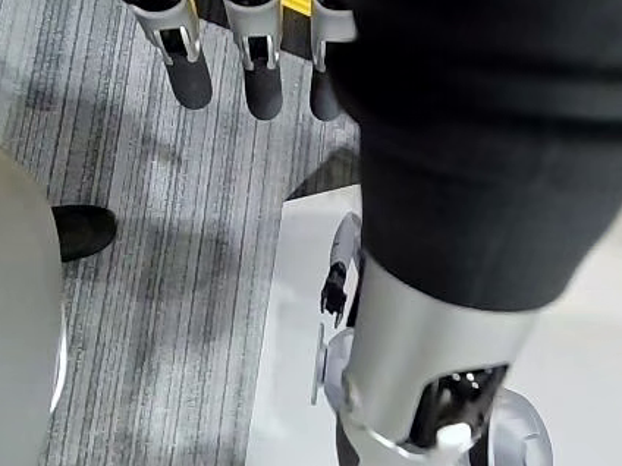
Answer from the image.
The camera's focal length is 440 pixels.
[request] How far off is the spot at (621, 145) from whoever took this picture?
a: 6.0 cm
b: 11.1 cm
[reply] a
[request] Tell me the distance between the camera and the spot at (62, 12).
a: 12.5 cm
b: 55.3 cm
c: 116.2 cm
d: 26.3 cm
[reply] b
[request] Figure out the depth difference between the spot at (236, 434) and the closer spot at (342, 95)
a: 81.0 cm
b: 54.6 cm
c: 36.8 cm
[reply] b
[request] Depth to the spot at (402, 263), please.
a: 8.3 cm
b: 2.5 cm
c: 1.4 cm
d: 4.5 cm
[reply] a
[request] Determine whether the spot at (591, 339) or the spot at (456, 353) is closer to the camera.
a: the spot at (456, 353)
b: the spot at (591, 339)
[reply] a
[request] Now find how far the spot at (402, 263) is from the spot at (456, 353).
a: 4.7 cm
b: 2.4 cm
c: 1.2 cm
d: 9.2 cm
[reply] b
